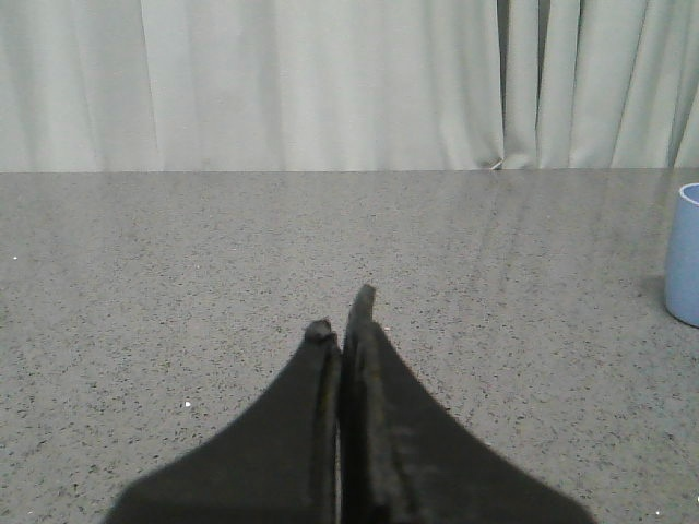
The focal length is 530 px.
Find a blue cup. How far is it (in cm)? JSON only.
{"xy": [683, 248], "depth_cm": 43.0}
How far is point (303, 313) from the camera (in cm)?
45.9
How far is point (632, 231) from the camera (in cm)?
62.9
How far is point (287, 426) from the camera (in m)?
0.076
